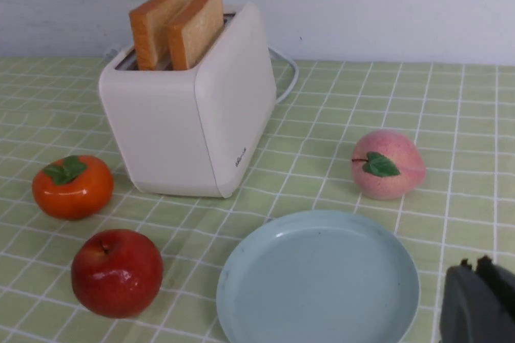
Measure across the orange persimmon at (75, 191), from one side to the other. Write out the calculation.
Physical span ~ 7.9 cm
Edges: (60, 158), (86, 216)
Span in pixels = sqrt((86 - 60)**2 + (216 - 158)**2) = 64 px
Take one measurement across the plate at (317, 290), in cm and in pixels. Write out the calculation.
Physical span ~ 18.8 cm
Edges: (217, 287), (419, 287)
Span in pixels = 419 - 217 = 202 px
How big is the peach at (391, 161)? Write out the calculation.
Physical span ~ 7.5 cm
Edges: (353, 178), (417, 150)
Span in pixels = sqrt((417 - 353)**2 + (178 - 150)**2) = 70 px
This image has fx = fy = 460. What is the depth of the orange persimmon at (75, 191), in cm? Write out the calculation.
Depth = focal length * physical span / span in pixels = 460 * 7.9 / 64 = 56.8 cm
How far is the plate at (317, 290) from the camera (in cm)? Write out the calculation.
Depth = focal length * physical span / span in pixels = 460 * 18.8 / 202 = 42.8 cm
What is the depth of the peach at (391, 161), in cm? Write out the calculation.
Depth = focal length * physical span / span in pixels = 460 * 7.5 / 70 = 49.3 cm
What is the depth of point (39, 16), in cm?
96.7
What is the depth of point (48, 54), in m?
1.030
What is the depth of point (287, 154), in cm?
61.9
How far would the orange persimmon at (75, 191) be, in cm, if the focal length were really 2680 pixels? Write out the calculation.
Depth = focal length * physical span / span in pixels = 2680 * 7.9 / 64 = 330.8 cm
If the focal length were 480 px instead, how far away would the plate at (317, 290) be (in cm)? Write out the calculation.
Depth = focal length * physical span / span in pixels = 480 * 18.8 / 202 = 44.7 cm
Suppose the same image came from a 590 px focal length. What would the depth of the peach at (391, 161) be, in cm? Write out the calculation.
Depth = focal length * physical span / span in pixels = 590 * 7.5 / 70 = 63.2 cm
